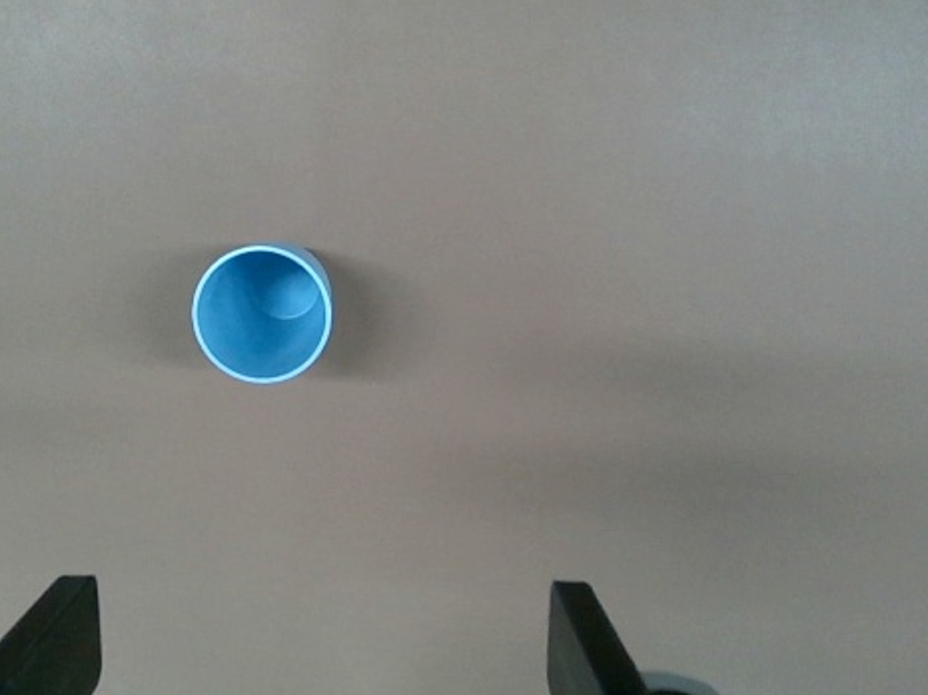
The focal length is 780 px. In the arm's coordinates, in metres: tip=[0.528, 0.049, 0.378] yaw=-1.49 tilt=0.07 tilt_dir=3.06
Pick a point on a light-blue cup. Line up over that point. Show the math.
Light-blue cup: pixel (264, 298)
Where the gripper would land: (367, 302)
Offset right in the image ≈ -0.071 m
Offset up in the image ≈ 0.005 m
Image right, in the arm's axes = (cos(yaw), sin(yaw)) = (cos(-1.49), sin(-1.49)) = (0.081, -0.997)
Image up, in the arm's axes = (-sin(yaw), cos(yaw)) = (0.997, 0.081)
Move = offset right × image right + offset up × image up = -0.071 × (0.081, -0.997) + 0.005 × (0.997, 0.081) = (-0.001, 0.071) m
Goal = tip + move = (0.528, 0.049) + (-0.001, 0.071) = (0.527, 0.120) m
Length of the move = √((-0.001)² + 0.071²) = 0.071 m
Lined up before the move (within 0.02 m)? 0.071 ≥ 0.02, so no
